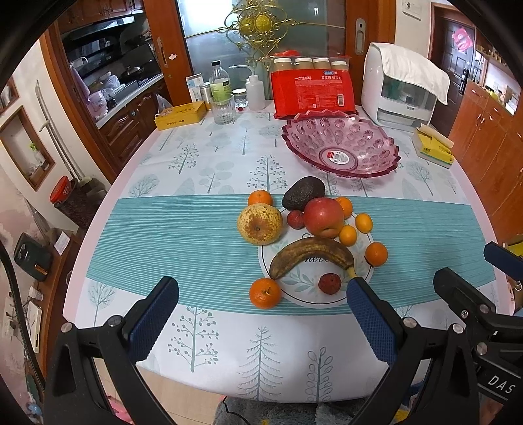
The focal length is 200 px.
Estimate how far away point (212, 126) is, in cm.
59.0
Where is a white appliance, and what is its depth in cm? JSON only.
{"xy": [404, 88], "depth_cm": 40.2}
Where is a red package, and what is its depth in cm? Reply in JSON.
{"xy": [314, 92], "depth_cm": 50.5}
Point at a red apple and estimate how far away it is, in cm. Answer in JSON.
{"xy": [324, 216], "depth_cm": 29.3}
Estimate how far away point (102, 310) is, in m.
0.276
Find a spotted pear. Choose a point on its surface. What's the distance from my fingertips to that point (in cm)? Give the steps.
Where the fingertips would meet: at (259, 274), depth ≈ 13.1 cm
Spotted pear: at (260, 223), depth ≈ 29.9 cm
Ahead = object depth − fingertip depth = 29.9 − 13.1 = 16.8 cm
Right of the fingertips ≈ 0.0 cm
Down from the fingertips ≈ -3.2 cm
Distance = √(ahead² + right² + down²) = √(16.8² + 0.0² + (-3.2)²) = 17.1 cm
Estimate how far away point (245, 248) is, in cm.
33.4
